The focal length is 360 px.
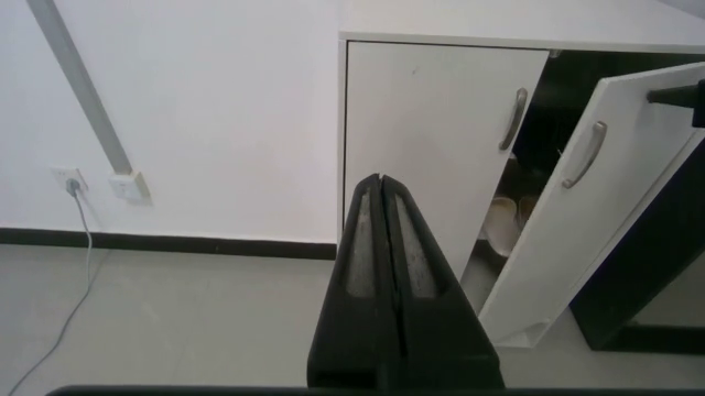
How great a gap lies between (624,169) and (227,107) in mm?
631

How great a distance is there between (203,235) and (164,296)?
6.53 inches

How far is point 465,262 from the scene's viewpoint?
60.1 cm

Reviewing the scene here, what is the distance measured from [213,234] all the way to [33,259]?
0.477 metres

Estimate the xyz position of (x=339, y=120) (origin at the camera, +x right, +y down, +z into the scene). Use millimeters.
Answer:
(-11, -92, 415)

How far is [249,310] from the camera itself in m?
0.845

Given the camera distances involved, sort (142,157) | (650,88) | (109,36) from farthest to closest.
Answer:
(142,157)
(109,36)
(650,88)

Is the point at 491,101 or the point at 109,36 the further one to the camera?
the point at 109,36

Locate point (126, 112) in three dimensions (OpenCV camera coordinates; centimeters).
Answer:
(-43.0, -17.1, 70.2)

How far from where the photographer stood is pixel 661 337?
76.8 centimetres

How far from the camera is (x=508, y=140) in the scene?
43.3 cm

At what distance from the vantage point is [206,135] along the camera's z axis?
0.728 m

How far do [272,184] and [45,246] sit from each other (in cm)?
67.7

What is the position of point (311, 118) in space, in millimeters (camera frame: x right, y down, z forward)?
(-72, -159, 694)

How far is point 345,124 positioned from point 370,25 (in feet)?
0.352

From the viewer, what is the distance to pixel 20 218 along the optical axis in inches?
36.06

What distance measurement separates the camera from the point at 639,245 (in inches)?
26.47

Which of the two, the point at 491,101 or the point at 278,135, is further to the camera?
the point at 278,135

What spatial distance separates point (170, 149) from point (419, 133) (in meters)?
0.556

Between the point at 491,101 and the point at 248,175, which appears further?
the point at 248,175

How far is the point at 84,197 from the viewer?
0.856 meters

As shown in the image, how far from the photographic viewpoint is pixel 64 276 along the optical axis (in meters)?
0.908

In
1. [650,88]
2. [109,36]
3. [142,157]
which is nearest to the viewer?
[650,88]
